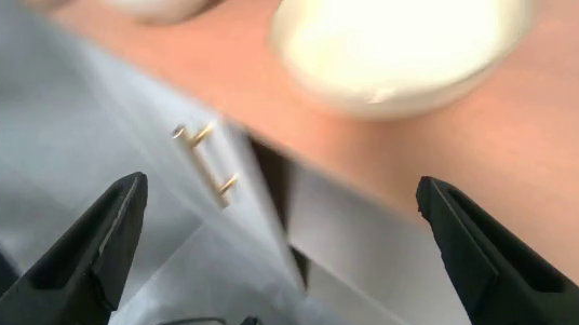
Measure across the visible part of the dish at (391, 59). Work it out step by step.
Actual size ≈ 12.8 cm
Opposite edges: (281, 59), (501, 59)
Size in the image = 501 - 281 = 220 px
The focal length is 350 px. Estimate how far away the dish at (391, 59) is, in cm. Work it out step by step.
Depth = focal length · actual size / size in the image = 350 · 12.8 / 220 = 20.4 cm
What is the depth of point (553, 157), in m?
0.170
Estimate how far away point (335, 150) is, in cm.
20.8
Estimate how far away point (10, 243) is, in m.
0.719
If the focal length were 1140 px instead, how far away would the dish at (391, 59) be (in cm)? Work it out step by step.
Depth = focal length · actual size / size in the image = 1140 · 12.8 / 220 = 66.3 cm
